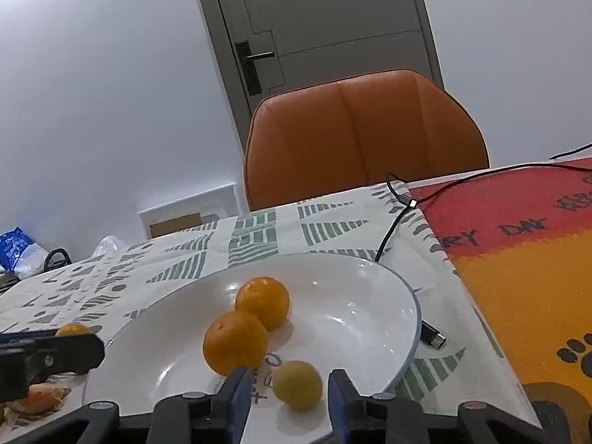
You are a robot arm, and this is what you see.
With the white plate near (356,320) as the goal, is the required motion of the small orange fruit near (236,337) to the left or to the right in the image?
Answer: right
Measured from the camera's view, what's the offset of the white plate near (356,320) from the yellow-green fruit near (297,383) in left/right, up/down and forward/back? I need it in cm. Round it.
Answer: 4 centimeters right; 3 centimeters up; 5 centimeters forward
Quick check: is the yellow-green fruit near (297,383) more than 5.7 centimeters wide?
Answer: nope
